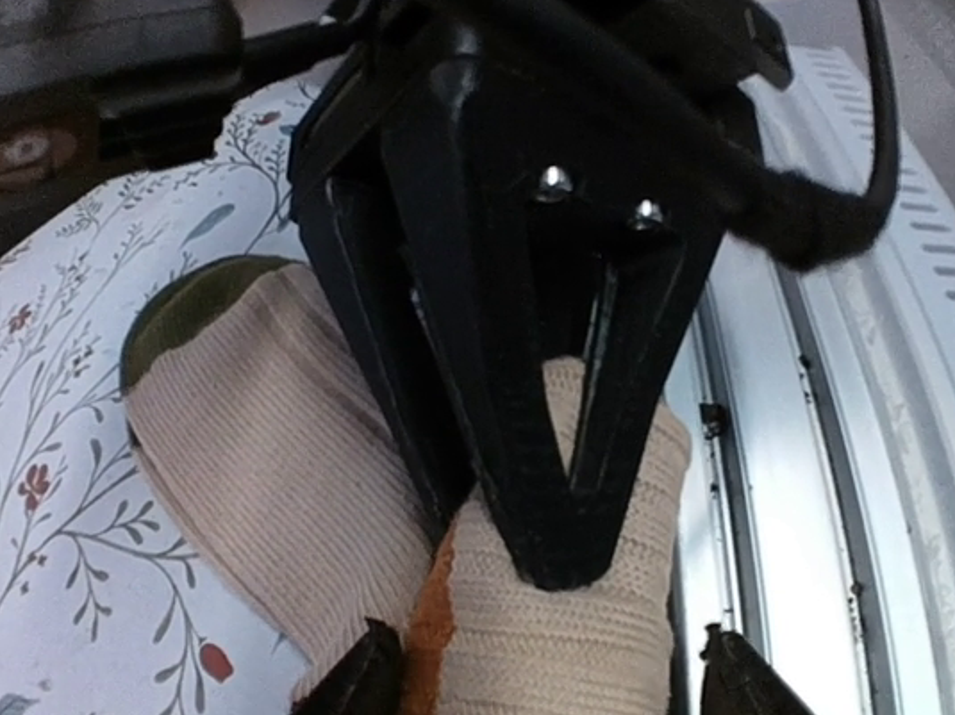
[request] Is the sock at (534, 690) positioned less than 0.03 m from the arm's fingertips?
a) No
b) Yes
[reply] b
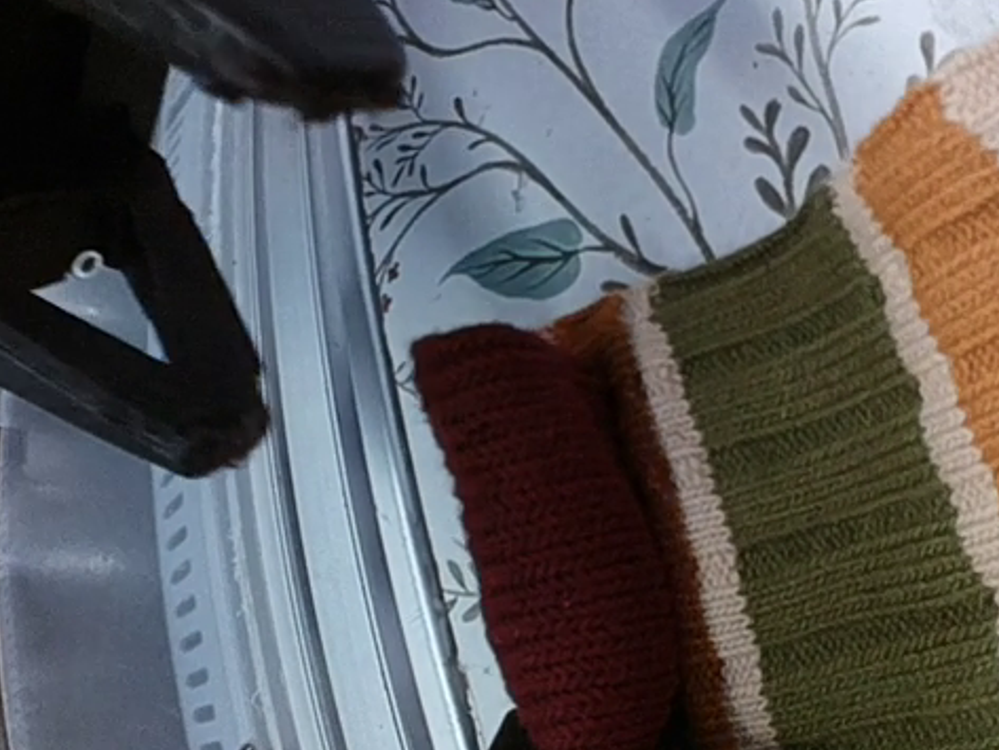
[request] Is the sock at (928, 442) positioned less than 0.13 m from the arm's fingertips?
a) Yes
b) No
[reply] a
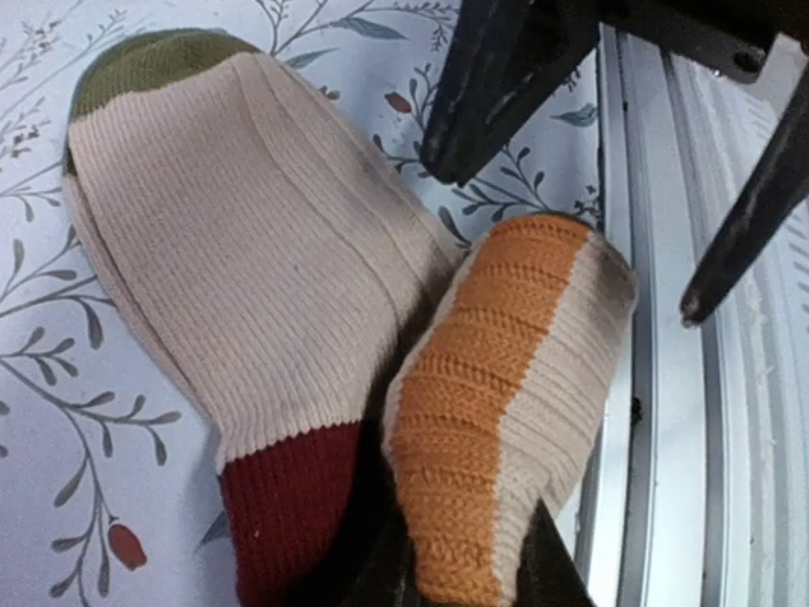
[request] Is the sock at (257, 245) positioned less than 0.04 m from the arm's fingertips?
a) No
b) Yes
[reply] a
